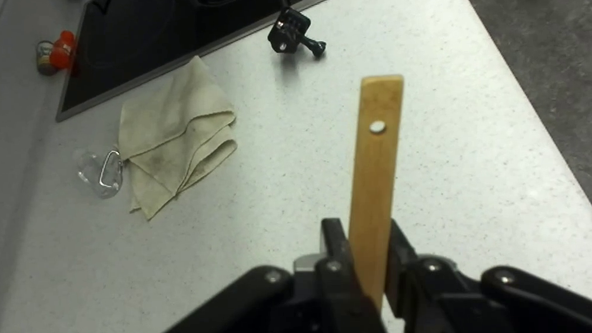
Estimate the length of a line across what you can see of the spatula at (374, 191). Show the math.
Actual size ≈ 1.3 cm
Edge pixels: (352, 190), (393, 193)
Size in pixels = √((393 - 352)² + (193 - 190)²) = 41 px
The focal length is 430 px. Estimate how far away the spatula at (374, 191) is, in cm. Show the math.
Distance = focal length · actual size / size in pixels = 430 · 1.3 / 41 = 13.6 cm
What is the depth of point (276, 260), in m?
0.377
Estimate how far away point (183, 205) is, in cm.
45.6
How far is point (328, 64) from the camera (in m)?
0.467
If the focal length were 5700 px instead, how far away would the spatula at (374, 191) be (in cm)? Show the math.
Distance = focal length · actual size / size in pixels = 5700 · 1.3 / 41 = 180.7 cm
